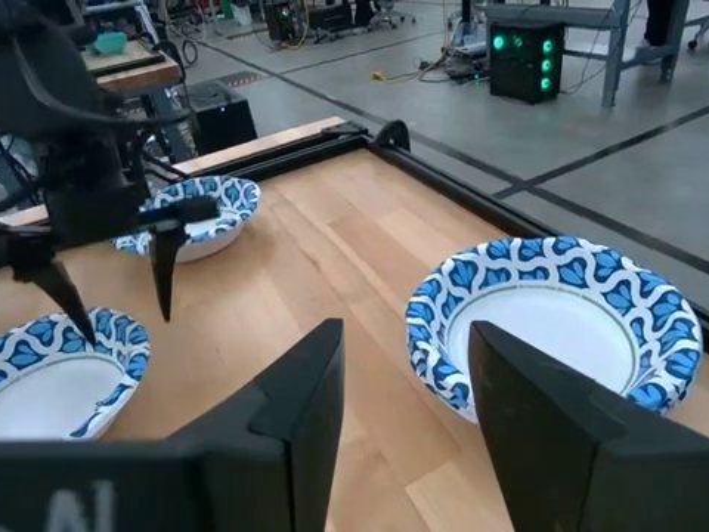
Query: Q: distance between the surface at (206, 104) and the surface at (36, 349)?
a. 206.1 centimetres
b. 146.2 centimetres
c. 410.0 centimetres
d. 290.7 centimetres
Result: a
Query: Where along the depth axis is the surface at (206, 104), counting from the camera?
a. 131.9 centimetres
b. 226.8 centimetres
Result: b
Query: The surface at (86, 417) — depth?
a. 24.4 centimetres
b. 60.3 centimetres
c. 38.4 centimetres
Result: c
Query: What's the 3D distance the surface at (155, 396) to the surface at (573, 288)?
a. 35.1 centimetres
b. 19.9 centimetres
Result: a
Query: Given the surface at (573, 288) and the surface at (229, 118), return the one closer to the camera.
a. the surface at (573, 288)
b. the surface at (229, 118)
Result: a
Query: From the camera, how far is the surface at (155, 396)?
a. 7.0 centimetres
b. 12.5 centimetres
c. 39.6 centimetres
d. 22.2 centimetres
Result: c
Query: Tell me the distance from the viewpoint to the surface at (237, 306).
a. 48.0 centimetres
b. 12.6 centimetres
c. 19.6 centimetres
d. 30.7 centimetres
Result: a
